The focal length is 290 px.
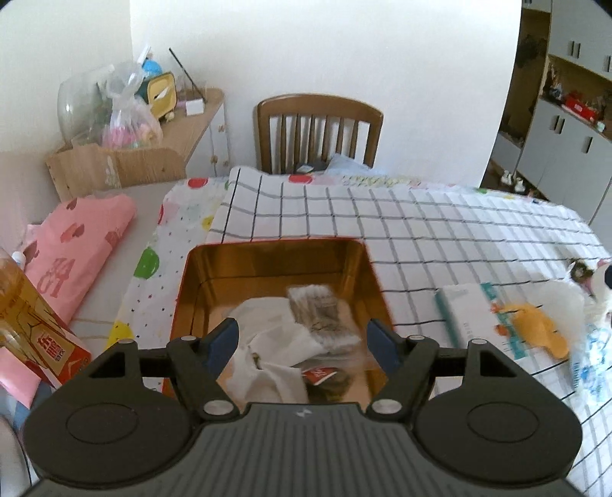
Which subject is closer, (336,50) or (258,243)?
(258,243)

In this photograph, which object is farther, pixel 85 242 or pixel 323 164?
pixel 323 164

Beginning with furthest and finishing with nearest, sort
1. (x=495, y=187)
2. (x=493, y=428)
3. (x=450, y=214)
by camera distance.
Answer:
(x=495, y=187) > (x=450, y=214) > (x=493, y=428)

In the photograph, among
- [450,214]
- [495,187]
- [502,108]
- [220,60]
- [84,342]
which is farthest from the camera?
[495,187]

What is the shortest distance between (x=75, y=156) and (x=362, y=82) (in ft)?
3.257

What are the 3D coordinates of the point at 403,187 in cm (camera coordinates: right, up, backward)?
(18.6, 12.6, -50.4)

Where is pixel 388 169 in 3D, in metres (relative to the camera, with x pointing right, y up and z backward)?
(0.387, 0.389, -1.238)

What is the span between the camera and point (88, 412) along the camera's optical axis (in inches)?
1.78

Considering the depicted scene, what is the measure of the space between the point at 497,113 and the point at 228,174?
4.244 feet

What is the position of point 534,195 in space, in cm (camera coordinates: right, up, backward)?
(216.2, 55.1, -200.2)

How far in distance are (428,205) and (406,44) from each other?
2.748ft

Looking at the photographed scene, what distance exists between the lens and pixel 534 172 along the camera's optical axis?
6.238 ft

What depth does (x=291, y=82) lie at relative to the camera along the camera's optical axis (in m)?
0.936

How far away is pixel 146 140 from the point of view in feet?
1.740

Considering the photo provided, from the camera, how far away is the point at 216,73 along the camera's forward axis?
2.869 ft

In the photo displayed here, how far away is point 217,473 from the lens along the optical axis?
0.038m

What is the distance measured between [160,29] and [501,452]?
48.29 inches

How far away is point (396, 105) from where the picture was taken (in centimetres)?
102.6

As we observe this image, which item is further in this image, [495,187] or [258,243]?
[495,187]

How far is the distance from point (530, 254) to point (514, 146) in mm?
2610

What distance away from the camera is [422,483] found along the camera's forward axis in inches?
1.35

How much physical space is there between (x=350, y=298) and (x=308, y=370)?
0.376 feet

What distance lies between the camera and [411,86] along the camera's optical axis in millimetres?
965
